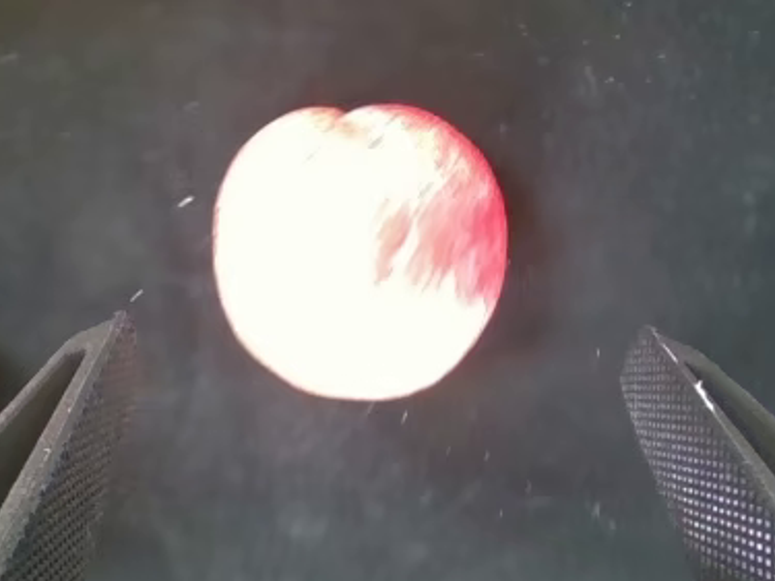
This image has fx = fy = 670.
Estimate the fruit's real width, not how big it looks in the image. -> About 6.3 centimetres across.
